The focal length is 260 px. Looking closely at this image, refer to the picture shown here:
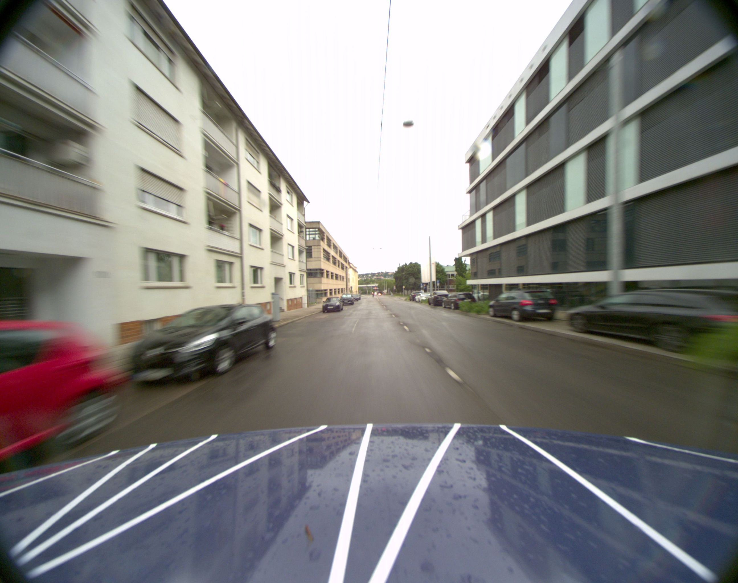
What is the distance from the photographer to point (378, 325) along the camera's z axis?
1333 cm

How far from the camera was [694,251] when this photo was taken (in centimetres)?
943

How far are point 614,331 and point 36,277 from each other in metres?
15.9

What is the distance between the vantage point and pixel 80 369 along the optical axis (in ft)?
9.86

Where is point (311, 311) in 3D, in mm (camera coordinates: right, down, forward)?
(-5511, 1609, 24203)

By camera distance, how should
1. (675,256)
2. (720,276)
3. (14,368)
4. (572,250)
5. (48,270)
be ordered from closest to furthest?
(14,368) < (48,270) < (720,276) < (675,256) < (572,250)

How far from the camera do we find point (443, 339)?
29.1ft

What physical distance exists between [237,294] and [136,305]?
640cm

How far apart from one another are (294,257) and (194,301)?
1580 cm

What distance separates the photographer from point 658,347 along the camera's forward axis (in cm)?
677

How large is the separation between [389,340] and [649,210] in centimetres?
1229

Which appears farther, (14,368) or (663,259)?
(663,259)

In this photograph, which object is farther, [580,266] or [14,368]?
[580,266]

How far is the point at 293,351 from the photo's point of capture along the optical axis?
7924mm

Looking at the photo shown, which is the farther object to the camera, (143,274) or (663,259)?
(663,259)

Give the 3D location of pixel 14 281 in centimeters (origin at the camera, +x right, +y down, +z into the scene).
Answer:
(-915, -33, 665)

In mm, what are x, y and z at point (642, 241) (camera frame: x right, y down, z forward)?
(11815, -2293, 11261)

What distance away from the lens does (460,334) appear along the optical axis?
9.82m

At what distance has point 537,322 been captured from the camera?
12.3 metres

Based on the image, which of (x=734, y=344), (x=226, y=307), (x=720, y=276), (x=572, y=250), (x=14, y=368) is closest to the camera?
(x=14, y=368)

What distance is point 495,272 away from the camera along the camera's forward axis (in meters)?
24.6

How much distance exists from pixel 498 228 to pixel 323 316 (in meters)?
17.9

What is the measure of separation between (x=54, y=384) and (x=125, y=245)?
7571 millimetres
